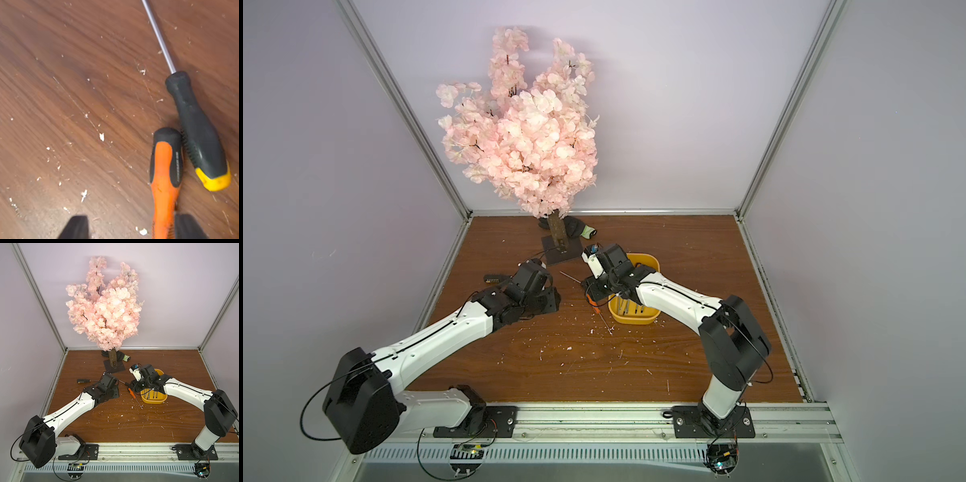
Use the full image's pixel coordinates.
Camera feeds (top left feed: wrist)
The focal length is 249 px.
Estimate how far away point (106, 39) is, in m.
0.251
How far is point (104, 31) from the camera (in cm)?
25.5
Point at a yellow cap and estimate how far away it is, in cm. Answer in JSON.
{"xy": [218, 183], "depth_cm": 17.5}
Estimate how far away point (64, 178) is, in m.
0.230
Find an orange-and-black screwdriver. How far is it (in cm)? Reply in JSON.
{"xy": [164, 192], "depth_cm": 18.4}
